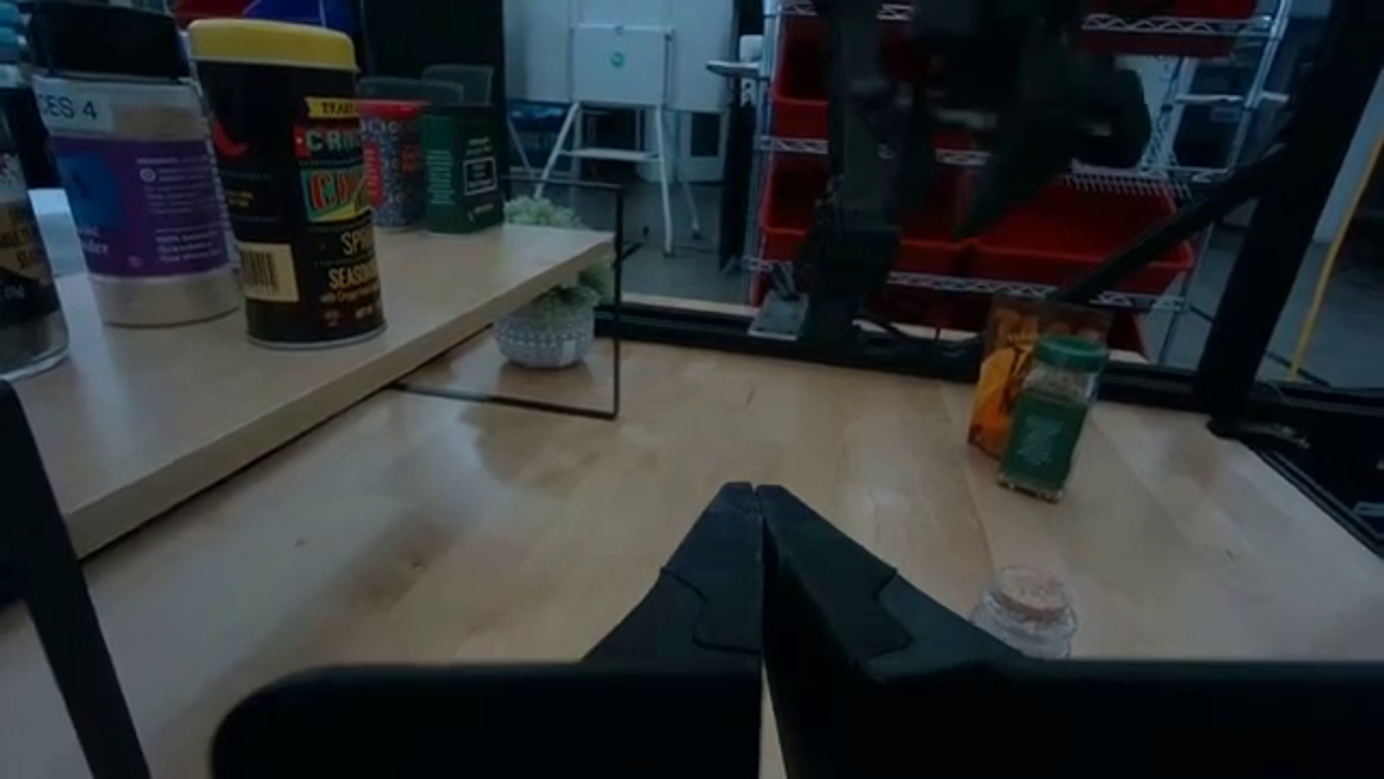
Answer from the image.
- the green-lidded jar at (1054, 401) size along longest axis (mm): 110
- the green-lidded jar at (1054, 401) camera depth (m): 0.462
